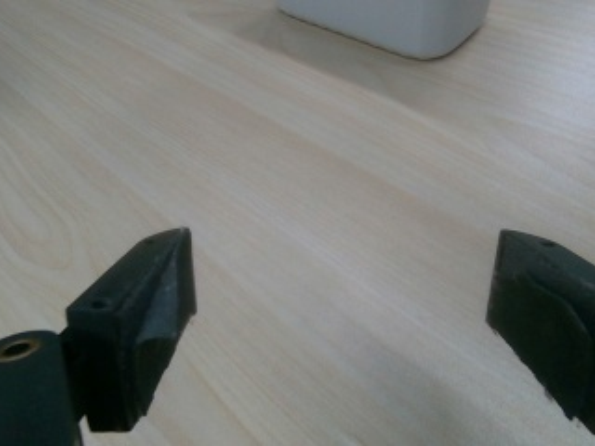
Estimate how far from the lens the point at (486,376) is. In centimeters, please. 13.8 centimeters
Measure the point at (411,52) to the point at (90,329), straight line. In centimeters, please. 22.9 centimeters
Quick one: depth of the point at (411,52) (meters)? 0.235 meters
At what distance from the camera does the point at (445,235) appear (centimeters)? 17.2 centimeters
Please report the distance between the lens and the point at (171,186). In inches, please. 8.3 inches
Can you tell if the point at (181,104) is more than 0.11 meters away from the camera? Yes
